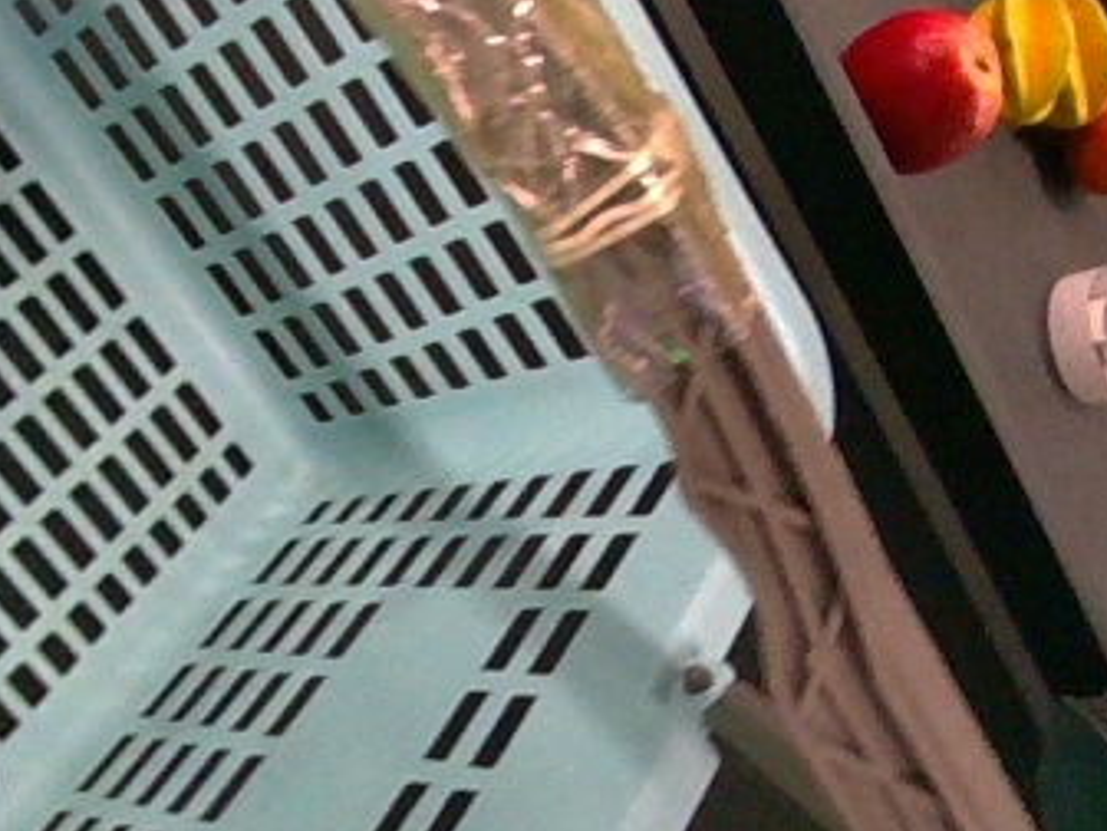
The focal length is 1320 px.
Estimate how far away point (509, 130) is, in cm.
11.3
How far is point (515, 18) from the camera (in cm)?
11.1
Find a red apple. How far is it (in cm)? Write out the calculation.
Pixel: (927, 70)
Edge pixels: (899, 16), (968, 154)
Span in pixels = √((968 - 899)² + (154 - 16)²) = 154 px
Real span ≈ 9.5 cm
Distance from the camera = focal length × real span / span in pixels = 1320 × 9.5 / 154 = 81.4 cm
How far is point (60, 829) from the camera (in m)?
0.379
